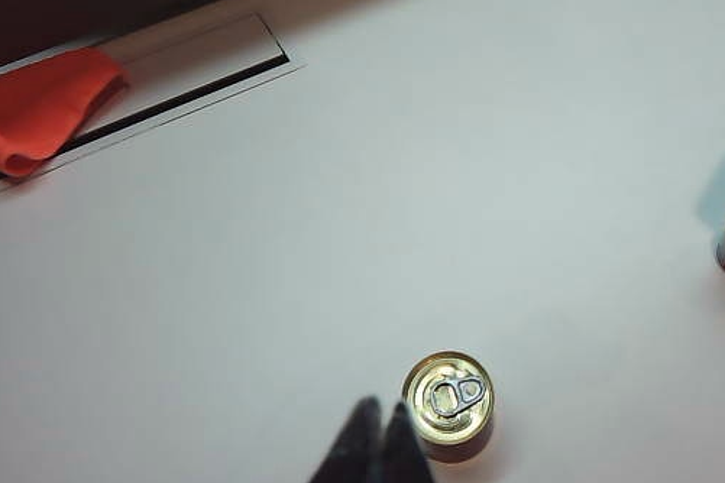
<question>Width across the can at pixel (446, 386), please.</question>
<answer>Approx. 0.045 m</answer>
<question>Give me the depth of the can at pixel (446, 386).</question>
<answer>Approx. 0.355 m</answer>
